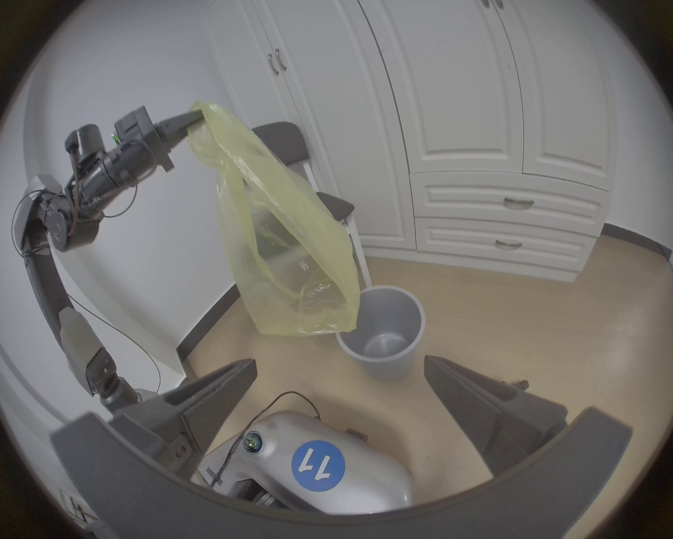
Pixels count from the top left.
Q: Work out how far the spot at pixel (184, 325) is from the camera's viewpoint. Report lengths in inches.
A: 33.6 in
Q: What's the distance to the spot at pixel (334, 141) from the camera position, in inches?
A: 25.6 in
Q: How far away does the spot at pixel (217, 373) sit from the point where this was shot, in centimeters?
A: 6.1 cm
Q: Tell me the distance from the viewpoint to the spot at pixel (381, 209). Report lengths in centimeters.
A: 77.7 cm
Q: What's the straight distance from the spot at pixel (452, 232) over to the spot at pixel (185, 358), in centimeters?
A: 156.2 cm
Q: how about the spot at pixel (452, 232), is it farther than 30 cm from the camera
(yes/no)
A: yes
